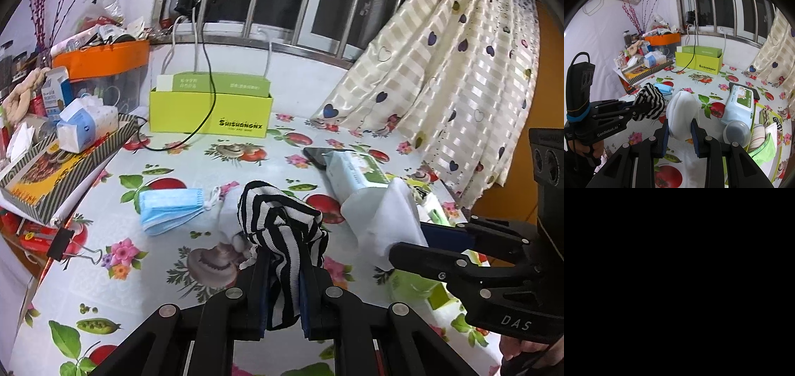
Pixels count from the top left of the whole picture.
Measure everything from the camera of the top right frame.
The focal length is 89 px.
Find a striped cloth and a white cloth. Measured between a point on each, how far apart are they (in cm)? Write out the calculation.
Striped cloth: at (650, 101), depth: about 15.8 cm
White cloth: at (682, 107), depth: about 11.0 cm
Difference in the image plane: about 5.7 cm
Depth difference = 15.8 - 11.0 = 4.8 cm
Distance = sqrt(difference in the image plane^2 + depth difference^2) = sqrt(5.7^2 + 4.8^2) = 7.5 cm
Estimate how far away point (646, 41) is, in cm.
58.8
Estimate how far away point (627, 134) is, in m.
0.231
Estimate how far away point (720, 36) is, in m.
0.429
